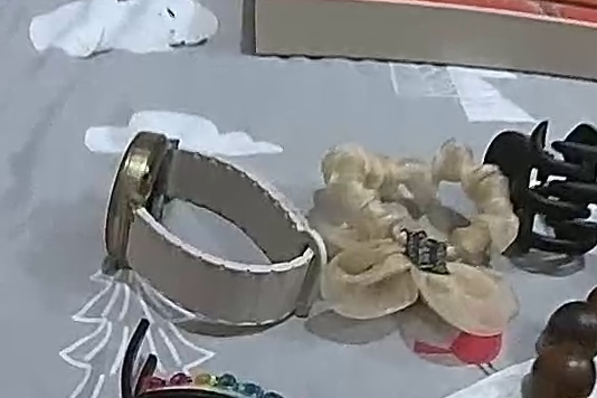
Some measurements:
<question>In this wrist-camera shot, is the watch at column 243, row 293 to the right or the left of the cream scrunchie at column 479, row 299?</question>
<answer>left</answer>
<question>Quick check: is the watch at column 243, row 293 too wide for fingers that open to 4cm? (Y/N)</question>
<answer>Y.</answer>
